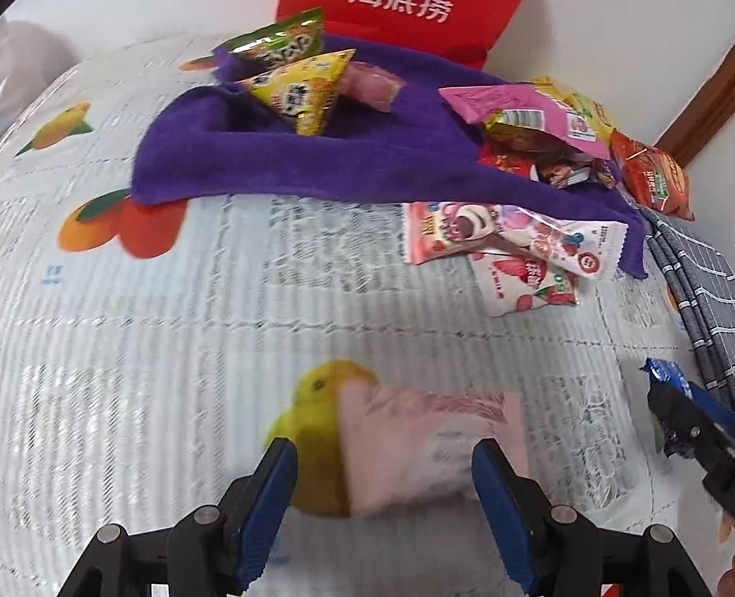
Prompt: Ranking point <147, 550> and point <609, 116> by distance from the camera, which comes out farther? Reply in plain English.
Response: Point <609, 116> sits farther back.

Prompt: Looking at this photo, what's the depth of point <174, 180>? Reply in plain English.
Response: About 16.0 cm.

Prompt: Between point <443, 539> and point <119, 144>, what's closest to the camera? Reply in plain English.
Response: Point <443, 539> is the nearer one.

